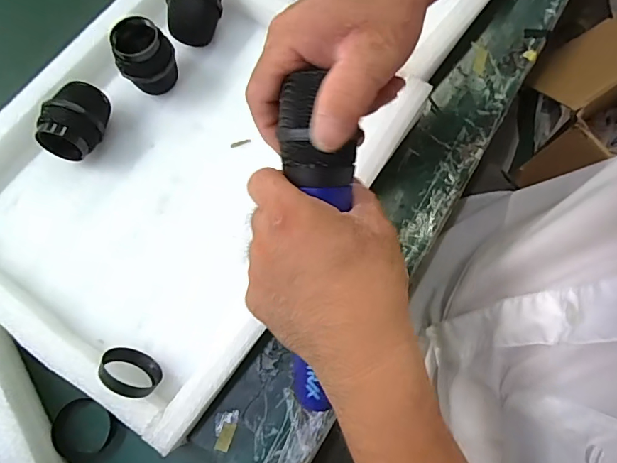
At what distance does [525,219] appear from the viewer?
417 mm

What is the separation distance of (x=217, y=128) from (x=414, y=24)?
0.216 metres

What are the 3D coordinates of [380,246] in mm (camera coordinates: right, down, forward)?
(37, 7, 226)

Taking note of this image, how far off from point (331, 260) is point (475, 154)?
24.7 centimetres

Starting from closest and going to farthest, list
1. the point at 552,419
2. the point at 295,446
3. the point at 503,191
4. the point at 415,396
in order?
the point at 415,396 → the point at 552,419 → the point at 295,446 → the point at 503,191

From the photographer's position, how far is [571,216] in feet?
0.860

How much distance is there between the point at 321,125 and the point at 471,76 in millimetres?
275

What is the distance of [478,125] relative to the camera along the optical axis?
0.412 meters

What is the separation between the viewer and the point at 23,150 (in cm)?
38.3

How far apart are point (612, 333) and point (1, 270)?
429 mm

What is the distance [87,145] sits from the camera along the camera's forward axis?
1.198 ft

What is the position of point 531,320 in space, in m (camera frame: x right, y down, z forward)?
(0.144, 0.057, 0.284)

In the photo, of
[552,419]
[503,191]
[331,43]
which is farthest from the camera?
[503,191]

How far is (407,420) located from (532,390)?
12.9cm

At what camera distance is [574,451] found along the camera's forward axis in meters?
0.225

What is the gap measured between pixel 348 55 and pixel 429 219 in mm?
201

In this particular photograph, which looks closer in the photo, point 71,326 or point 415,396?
point 415,396

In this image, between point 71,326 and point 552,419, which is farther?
point 71,326

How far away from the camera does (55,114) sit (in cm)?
35.0

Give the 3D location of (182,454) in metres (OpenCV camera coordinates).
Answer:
(-0.097, 0.171, 0.338)

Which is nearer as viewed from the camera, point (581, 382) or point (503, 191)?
point (581, 382)

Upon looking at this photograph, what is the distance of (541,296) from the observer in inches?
11.04

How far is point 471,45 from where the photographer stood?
0.438m
